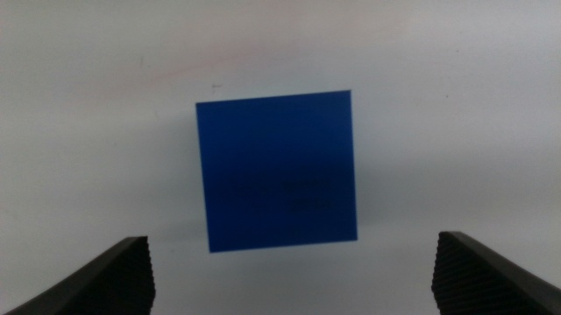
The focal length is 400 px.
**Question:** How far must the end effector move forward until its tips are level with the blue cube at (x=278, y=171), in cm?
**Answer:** 1.8

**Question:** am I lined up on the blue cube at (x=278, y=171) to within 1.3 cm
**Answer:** No.

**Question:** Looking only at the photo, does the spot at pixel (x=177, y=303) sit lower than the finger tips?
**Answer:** Yes.

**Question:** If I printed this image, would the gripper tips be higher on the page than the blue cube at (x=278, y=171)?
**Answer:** No.

